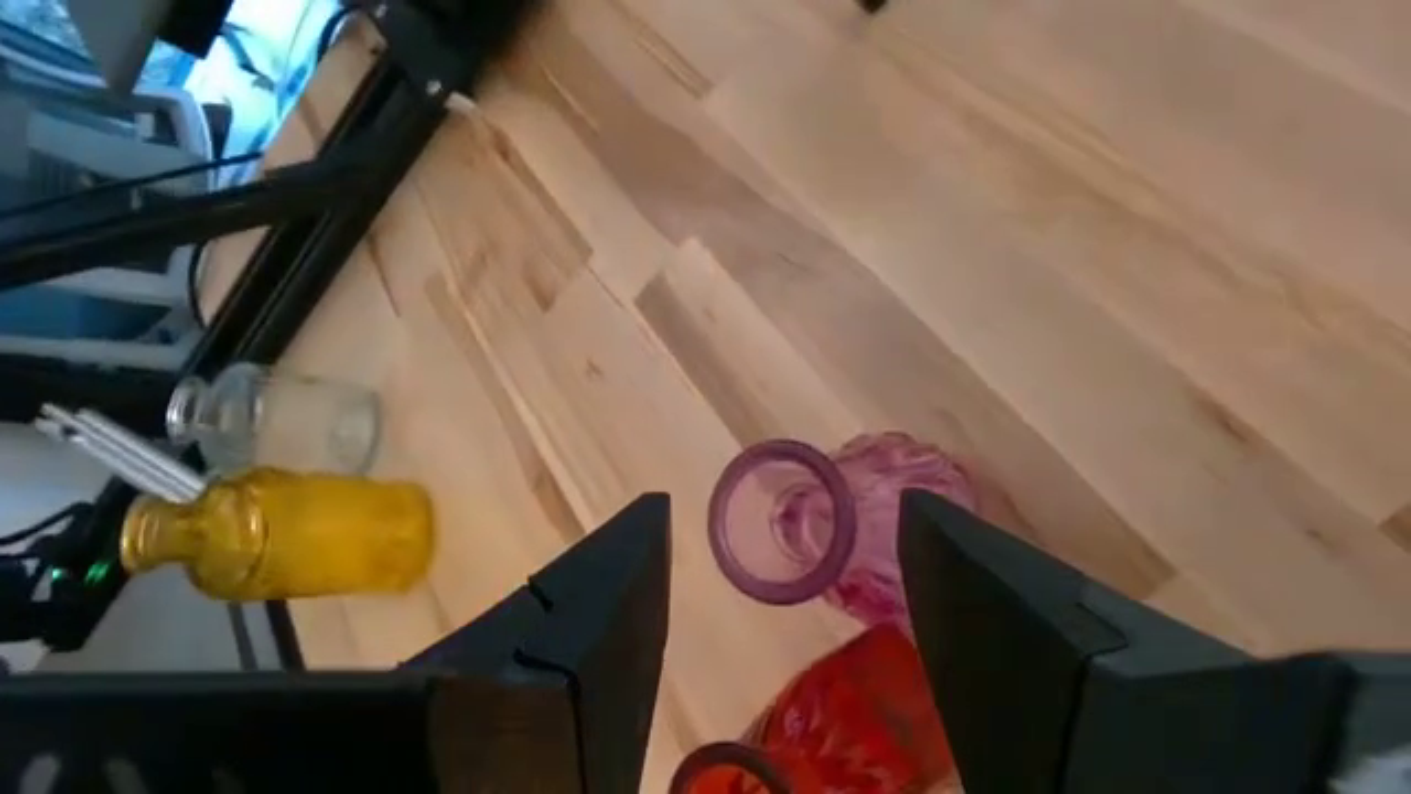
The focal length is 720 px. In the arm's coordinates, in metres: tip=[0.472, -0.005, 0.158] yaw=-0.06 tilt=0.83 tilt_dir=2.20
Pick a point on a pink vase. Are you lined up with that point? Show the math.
Pink vase: at (805, 506)
Going straight down, the gripper lands at: (1024, 553)
Gap right in the image: about -0.025 m
Gap up in the image: about 0.009 m
Image right, in the arm's axes = (cos(yaw), sin(yaw)) = (cos(-0.06), sin(-0.06)) = (0.998, -0.060)
Image up, in the arm's axes = (-sin(yaw), cos(yaw)) = (0.060, 0.998)
Move = gap right * image right + gap up * image up = -0.025 * (0.998, -0.060) + 0.009 * (0.060, 0.998) = (-0.024, 0.010) m
New position = tip + move = (0.472, -0.005) + (-0.024, 0.010) = (0.448, 0.005) m
Length of the move = sqrt((-0.024)^2 + 0.010^2) = 0.026 m
Lined up (within 0.02 m)? 0.026 >= 0.02, so no
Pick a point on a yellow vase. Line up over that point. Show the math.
Yellow vase: at (287, 537)
Going straight down, the gripper lands at: (1024, 553)
Gap right in the image: about -0.307 m
Gap up in the image: about 0.010 m
Image right, in the arm's axes = (cos(yaw), sin(yaw)) = (cos(-0.06), sin(-0.06)) = (0.998, -0.060)
Image up, in the arm's axes = (-sin(yaw), cos(yaw)) = (0.060, 0.998)
Move = gap right * image right + gap up * image up = -0.307 * (0.998, -0.060) + 0.010 * (0.060, 0.998) = (-0.306, 0.028) m
New position = tip + move = (0.472, -0.005) + (-0.306, 0.028) = (0.166, 0.023) m
Length of the move = sqrt((-0.306)^2 + 0.028^2) = 0.307 m
Lined up already (within 0.02 m)? 0.307 >= 0.02, so no
